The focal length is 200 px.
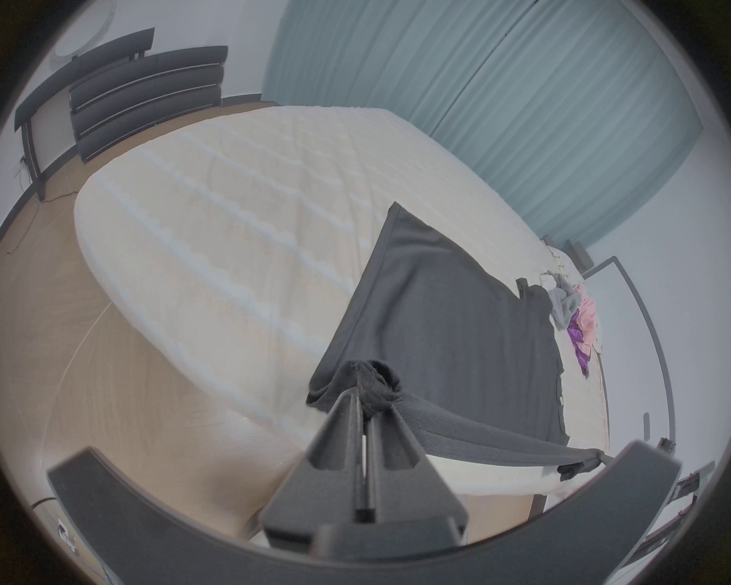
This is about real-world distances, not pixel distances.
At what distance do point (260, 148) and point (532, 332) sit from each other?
0.66 metres

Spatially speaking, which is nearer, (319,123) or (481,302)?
(481,302)

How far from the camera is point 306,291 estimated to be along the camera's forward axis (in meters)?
0.20

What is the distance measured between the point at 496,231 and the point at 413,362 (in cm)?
62.2

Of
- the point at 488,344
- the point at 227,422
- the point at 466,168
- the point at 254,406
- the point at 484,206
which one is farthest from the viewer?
the point at 466,168

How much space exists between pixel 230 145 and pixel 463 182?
83.1 centimetres

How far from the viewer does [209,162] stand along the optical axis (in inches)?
8.35

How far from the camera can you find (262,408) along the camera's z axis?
0.14 m

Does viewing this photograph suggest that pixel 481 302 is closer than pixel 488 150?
Yes

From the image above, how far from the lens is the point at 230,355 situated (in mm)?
142

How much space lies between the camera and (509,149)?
1031mm

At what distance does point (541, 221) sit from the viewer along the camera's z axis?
1.28 m

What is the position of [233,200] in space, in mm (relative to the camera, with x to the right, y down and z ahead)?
(-162, -114, 203)

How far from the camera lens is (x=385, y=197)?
1.137ft

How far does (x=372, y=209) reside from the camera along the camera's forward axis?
30.7cm

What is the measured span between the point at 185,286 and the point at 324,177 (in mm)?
264

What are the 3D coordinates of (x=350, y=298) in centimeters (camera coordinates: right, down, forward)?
(-1.5, 0.6, 21.4)

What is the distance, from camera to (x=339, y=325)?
7.53 inches

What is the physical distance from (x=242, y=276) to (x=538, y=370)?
0.52 m

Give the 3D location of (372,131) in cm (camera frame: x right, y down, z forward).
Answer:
(2.6, -55.6, 56.5)

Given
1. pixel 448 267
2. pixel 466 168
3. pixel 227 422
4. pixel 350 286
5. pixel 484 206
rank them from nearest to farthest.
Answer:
pixel 350 286
pixel 448 267
pixel 227 422
pixel 484 206
pixel 466 168

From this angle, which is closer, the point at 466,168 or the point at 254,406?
the point at 254,406

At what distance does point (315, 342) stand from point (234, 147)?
348mm
